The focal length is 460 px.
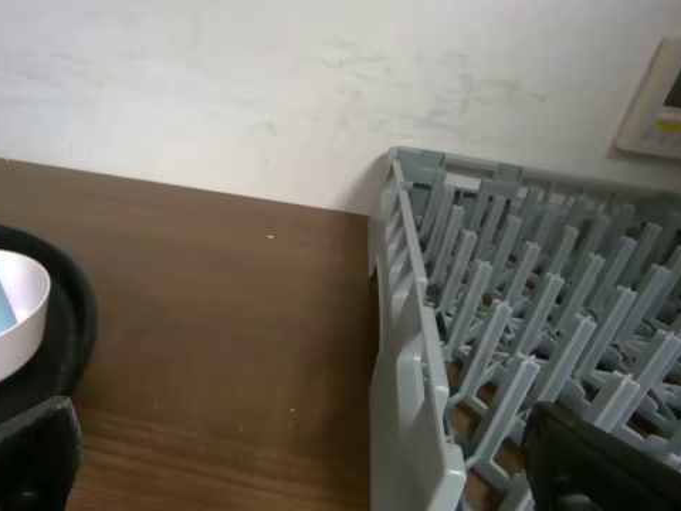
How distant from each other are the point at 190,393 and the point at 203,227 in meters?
0.25

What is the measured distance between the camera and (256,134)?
57.5cm

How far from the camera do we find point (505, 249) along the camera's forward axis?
0.47m

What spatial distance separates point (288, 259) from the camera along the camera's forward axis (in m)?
0.49

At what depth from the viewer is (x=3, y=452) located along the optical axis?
6.7 centimetres

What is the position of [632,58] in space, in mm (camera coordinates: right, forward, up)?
(319, 536, 217)

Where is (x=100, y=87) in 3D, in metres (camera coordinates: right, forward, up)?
(-0.301, 0.546, 0.211)

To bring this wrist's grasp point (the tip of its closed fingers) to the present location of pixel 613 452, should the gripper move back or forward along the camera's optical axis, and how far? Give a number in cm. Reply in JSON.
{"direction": "back", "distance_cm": 1.9}

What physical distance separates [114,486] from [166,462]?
0.100ft

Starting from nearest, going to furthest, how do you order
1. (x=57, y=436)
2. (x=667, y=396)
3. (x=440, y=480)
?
(x=57, y=436), (x=440, y=480), (x=667, y=396)

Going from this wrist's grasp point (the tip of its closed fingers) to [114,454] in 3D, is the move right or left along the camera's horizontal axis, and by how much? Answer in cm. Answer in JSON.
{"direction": "left", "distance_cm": 12.4}

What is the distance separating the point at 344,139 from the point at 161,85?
23.6 cm

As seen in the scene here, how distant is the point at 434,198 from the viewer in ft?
1.82

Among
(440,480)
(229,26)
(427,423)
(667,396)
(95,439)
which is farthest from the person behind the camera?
(229,26)

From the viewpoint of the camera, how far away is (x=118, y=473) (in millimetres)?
250

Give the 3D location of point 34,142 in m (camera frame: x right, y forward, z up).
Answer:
(-0.412, 0.578, 0.152)

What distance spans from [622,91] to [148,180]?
589 millimetres

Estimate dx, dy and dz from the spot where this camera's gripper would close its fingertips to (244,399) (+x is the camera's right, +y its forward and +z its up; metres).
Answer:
(-0.058, 0.222, -0.066)

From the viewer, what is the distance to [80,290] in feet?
1.13

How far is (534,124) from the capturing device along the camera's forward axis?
57.0 cm

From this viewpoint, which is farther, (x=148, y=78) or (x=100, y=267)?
(x=148, y=78)

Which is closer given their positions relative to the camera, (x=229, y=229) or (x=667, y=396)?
(x=667, y=396)

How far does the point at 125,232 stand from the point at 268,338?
0.22 meters

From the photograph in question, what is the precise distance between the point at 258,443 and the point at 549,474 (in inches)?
9.14

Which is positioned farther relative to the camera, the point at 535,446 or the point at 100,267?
the point at 100,267

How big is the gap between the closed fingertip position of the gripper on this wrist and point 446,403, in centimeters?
12.7

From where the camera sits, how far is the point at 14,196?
50.1 centimetres
